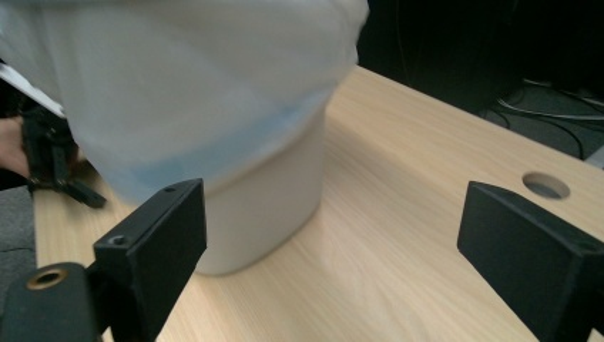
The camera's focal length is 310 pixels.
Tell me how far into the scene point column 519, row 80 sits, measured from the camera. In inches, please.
71.1 in

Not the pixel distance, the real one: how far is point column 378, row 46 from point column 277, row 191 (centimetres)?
145.6 cm

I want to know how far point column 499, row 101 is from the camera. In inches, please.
69.9 in

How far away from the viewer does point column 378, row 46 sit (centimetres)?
152.9 cm

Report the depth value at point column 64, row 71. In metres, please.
0.154 m

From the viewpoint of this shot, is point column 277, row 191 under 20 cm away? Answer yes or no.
No

